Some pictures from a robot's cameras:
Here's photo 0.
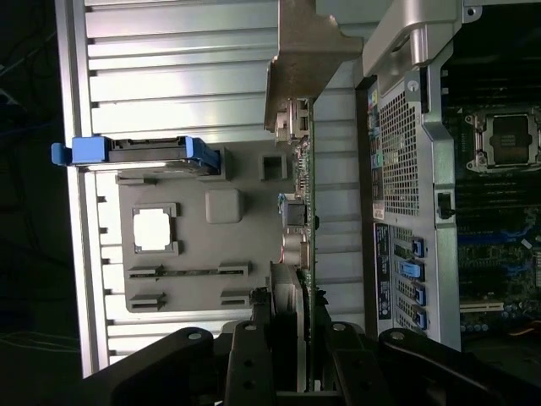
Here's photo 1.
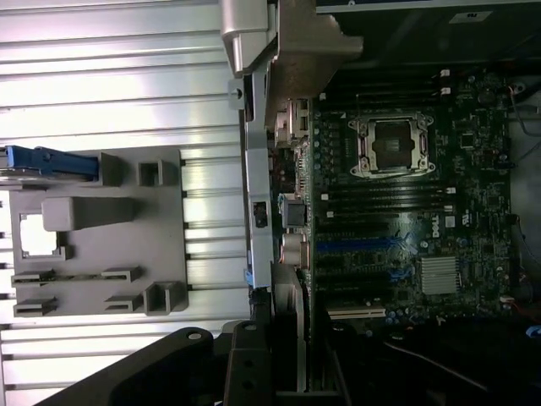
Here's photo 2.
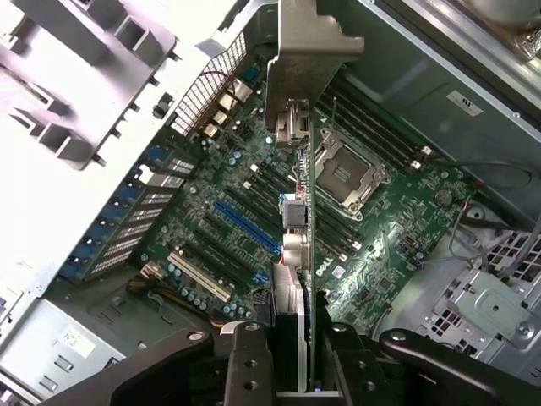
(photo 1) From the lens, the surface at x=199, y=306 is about 42.6 centimetres away.
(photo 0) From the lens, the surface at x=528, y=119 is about 39.3 centimetres away.
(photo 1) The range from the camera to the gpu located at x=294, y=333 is 12.1 centimetres.
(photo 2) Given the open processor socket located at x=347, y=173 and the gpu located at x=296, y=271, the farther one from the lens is the open processor socket.
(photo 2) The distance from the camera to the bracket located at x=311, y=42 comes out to 9.3 centimetres.
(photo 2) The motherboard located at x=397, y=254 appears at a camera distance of 39.9 centimetres.
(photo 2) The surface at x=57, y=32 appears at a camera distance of 32.8 centimetres.
